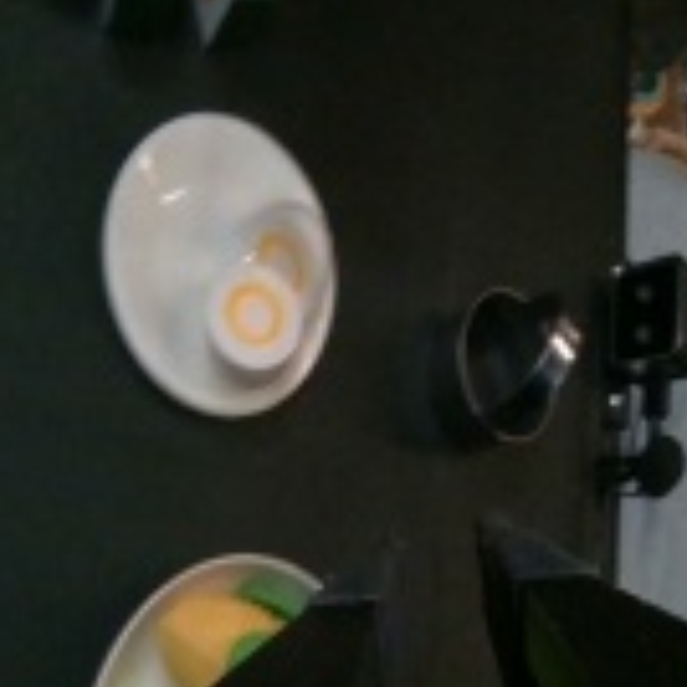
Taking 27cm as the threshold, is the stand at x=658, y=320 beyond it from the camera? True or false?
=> True.
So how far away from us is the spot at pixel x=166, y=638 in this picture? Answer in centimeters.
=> About 29.9cm.
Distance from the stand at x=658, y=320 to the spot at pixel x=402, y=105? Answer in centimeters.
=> About 15.2cm.
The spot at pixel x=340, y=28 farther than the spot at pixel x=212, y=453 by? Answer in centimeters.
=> About 5.5cm.
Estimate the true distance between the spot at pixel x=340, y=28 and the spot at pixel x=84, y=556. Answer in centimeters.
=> About 20.8cm.
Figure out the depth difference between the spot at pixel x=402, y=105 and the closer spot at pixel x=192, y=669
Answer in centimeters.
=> About 9.5cm.
